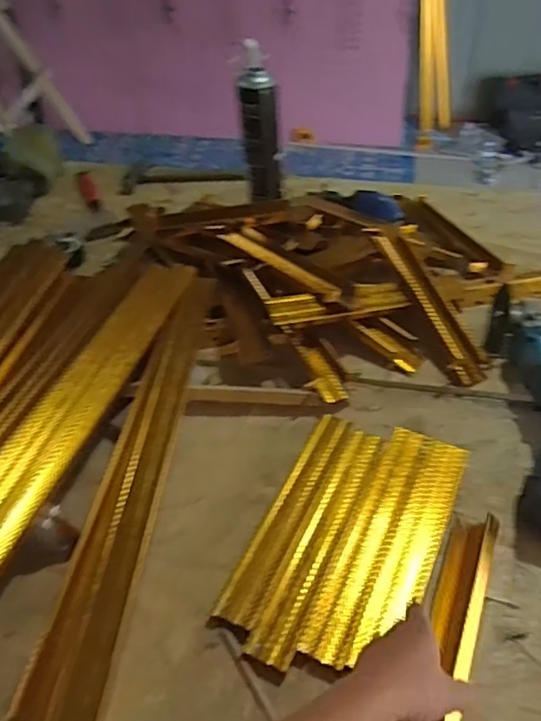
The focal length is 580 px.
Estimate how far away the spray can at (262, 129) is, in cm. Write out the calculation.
Edge pixels: (252, 39), (264, 201)
True size ≈ 26.9 cm
Size in pixels = √((264 - 252)² + (201 - 39)²) = 162 px
Depth = focal length · true size / size in pixels = 580 · 26.9 / 162 = 96.3 cm
